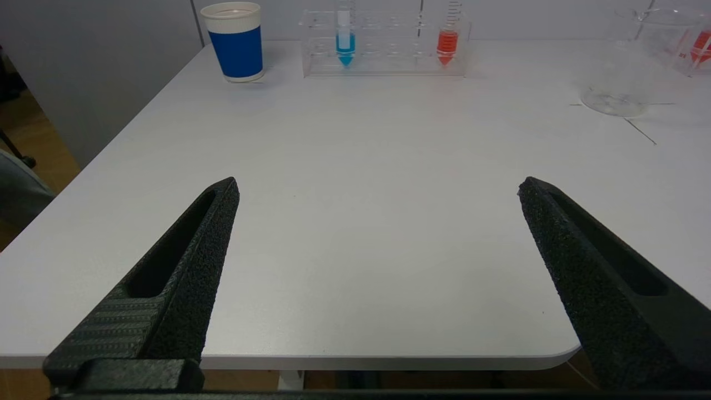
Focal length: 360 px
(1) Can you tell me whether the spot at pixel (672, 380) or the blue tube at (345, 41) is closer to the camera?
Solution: the spot at pixel (672, 380)
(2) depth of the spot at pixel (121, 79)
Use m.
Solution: 0.773 m
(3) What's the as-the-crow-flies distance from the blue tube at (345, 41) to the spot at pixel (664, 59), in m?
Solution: 0.376 m
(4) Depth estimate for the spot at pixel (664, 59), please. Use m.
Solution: 0.381 m
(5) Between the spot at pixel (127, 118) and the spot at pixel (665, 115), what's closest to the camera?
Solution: the spot at pixel (665, 115)
